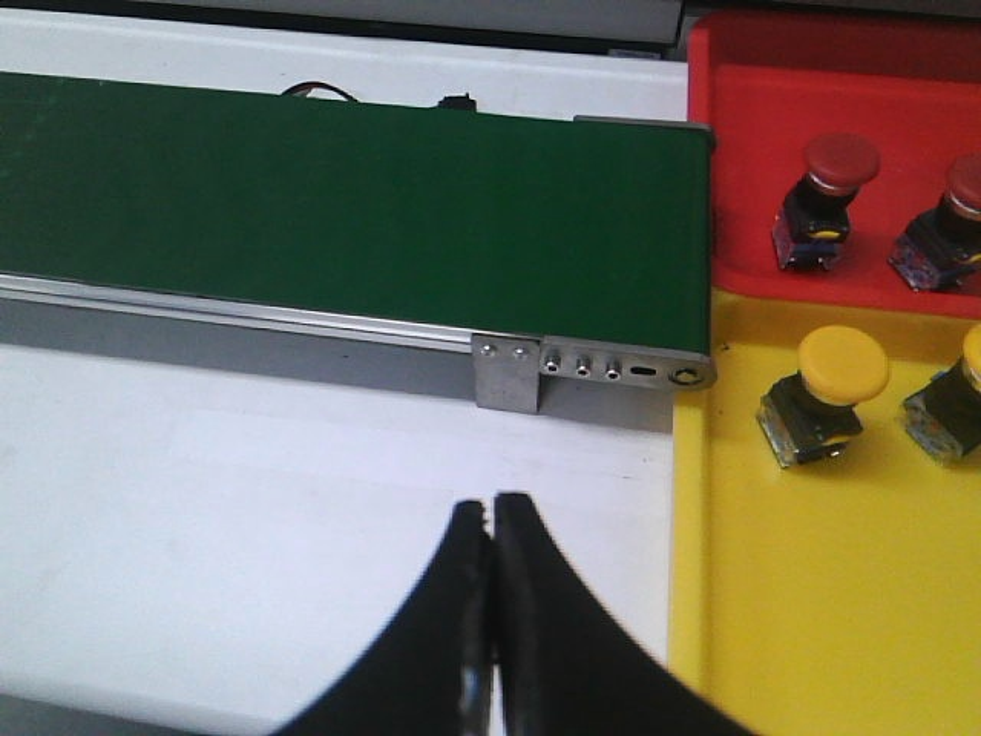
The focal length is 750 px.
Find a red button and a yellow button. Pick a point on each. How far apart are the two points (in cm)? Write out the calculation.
Red button: at (843, 160), depth ≈ 39.0 cm
Yellow button: at (843, 364), depth ≈ 32.4 cm
Offset across the image ≈ 10.8 cm
Depth offset = 39.0 − 32.4 = 6.6 cm
Straight-line distance = √(offset across the image² + depth offset²) = √(10.8² + 6.6²) = 12.7 cm
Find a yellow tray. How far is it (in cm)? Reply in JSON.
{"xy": [825, 594], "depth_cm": 34.6}
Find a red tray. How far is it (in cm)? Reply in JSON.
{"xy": [777, 80], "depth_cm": 54.0}
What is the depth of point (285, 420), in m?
0.407
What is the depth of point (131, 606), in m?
0.356
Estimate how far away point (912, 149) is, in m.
0.500
